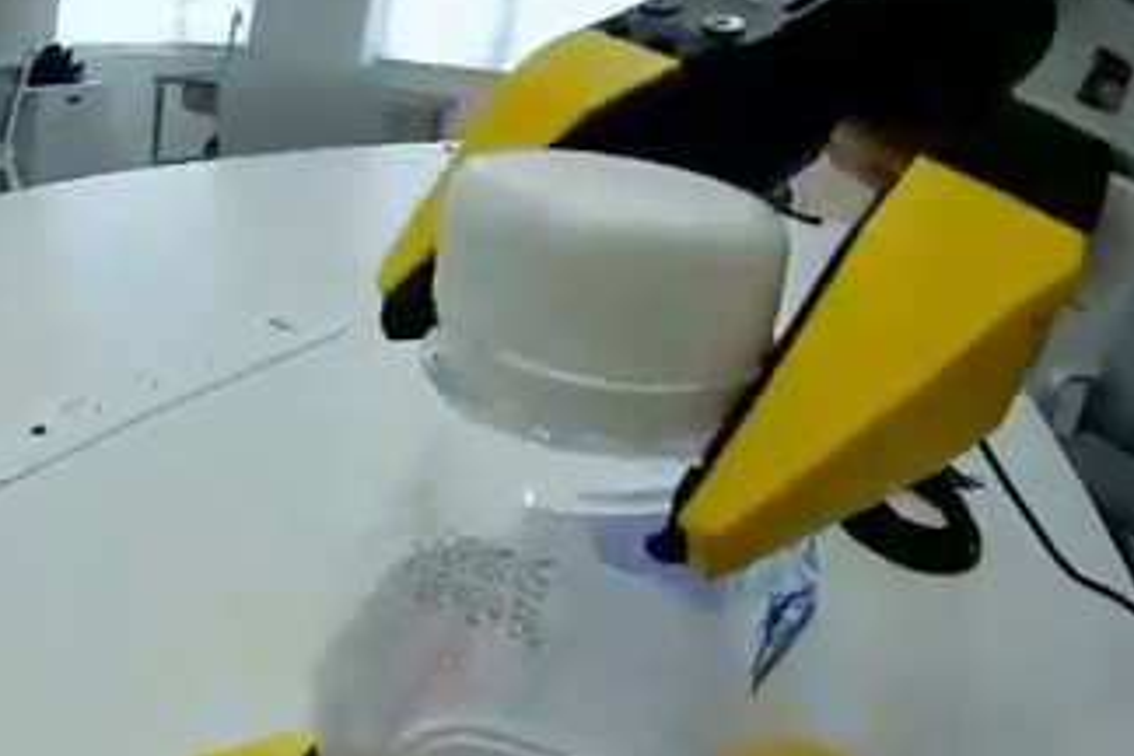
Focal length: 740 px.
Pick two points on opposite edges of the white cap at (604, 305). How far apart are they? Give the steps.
Physical span ≈ 3.1 cm
Endpoints: (438, 282), (770, 329)
Apparent span = √((770 - 438)² + (329 - 282)²) = 335 px
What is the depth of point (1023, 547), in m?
0.37
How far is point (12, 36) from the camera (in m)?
3.45
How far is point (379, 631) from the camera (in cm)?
7.8
